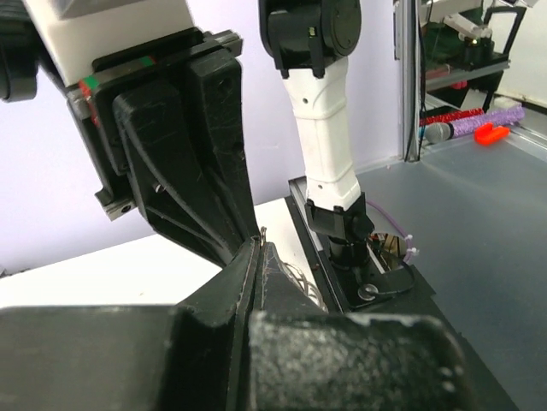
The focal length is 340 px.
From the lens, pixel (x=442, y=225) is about 60 cm away.
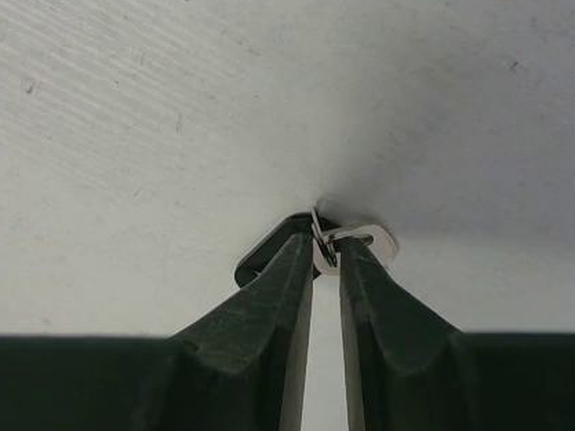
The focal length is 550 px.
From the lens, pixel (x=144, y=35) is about 12 cm away.
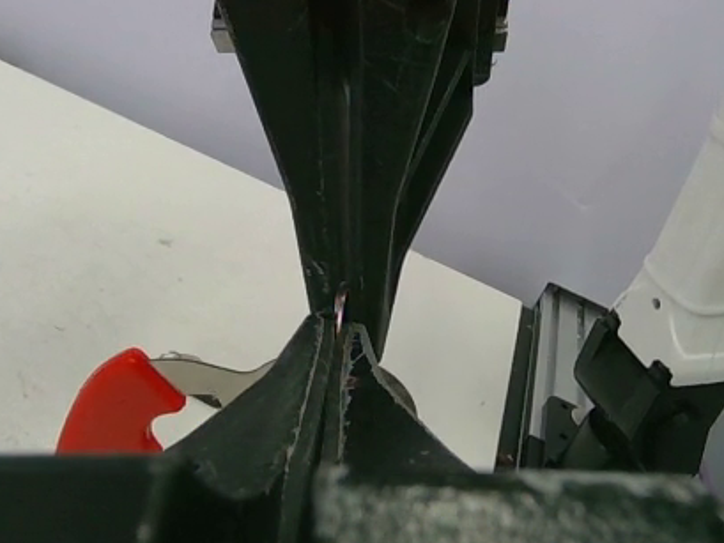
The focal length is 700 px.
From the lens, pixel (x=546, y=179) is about 72 cm away.
